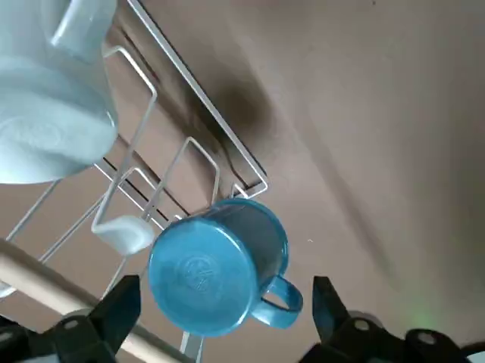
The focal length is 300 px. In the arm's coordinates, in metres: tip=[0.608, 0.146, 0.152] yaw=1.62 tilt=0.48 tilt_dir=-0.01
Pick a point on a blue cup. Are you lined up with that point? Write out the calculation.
Blue cup: at (217, 259)
Where the gripper would land: (228, 280)
Error right in the picture ≈ -0.005 m
Error up in the picture ≈ 0.016 m
Picture right, in the arm's axes = (cos(yaw), sin(yaw)) = (cos(1.62), sin(1.62)) = (-0.049, 0.999)
Picture up, in the arm's axes = (-sin(yaw), cos(yaw)) = (-0.999, -0.049)
Move = error right × picture right + error up × picture up = -0.005 × (-0.049, 0.999) + 0.016 × (-0.999, -0.049) = (-0.016, -0.006) m
Goal = tip + move = (0.608, 0.146) + (-0.016, -0.006) = (0.592, 0.140) m
Length of the move = √((-0.016)² + (-0.006)²) = 0.017 m
Lined up (within 0.02 m)? 0.017 < 0.02, so yes
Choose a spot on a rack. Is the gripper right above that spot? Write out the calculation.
Rack: at (24, 274)
Where the gripper would land: (228, 280)
Error right in the picture ≈ -0.084 m
Error up in the picture ≈ 0.031 m
Picture right, in the arm's axes = (cos(yaw), sin(yaw)) = (cos(1.62), sin(1.62)) = (-0.049, 0.999)
Picture up, in the arm's axes = (-sin(yaw), cos(yaw)) = (-0.999, -0.049)
Move = error right × picture right + error up × picture up = -0.084 × (-0.049, 0.999) + 0.031 × (-0.999, -0.049) = (-0.027, -0.085) m
Goal = tip + move = (0.608, 0.146) + (-0.027, -0.085) = (0.581, 0.061) m
Length of the move = √((-0.027)² + (-0.085)²) = 0.089 m
Lined up (within 0.02 m)? 0.089 ≥ 0.02, so no
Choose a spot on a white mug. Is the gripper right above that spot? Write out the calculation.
White mug: at (59, 122)
Where the gripper would land: (228, 280)
Error right in the picture ≈ -0.056 m
Error up in the picture ≈ 0.092 m
Picture right, in the arm's axes = (cos(yaw), sin(yaw)) = (cos(1.62), sin(1.62)) = (-0.049, 0.999)
Picture up, in the arm's axes = (-sin(yaw), cos(yaw)) = (-0.999, -0.049)
Move = error right × picture right + error up × picture up = -0.056 × (-0.049, 0.999) + 0.092 × (-0.999, -0.049) = (-0.089, -0.060) m
Goal = tip + move = (0.608, 0.146) + (-0.089, -0.060) = (0.519, 0.086) m
Length of the move = √((-0.089)² + (-0.060)²) = 0.107 m
Lined up (within 0.02 m)? 0.107 ≥ 0.02, so no
